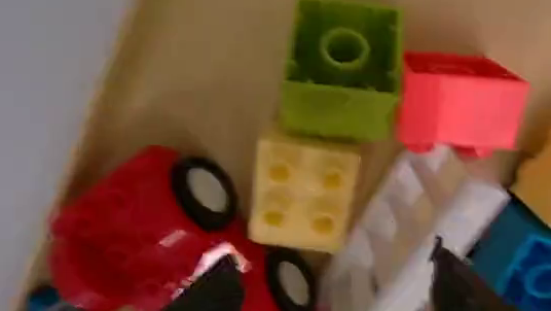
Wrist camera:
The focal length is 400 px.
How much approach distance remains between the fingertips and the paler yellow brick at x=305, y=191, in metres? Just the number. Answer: 0.038
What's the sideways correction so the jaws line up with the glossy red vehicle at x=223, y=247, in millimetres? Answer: 38 to the left
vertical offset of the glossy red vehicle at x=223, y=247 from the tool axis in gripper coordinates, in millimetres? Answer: 22 down
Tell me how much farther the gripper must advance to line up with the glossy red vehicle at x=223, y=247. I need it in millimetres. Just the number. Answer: 33
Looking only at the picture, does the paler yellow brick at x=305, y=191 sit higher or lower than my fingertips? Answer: higher
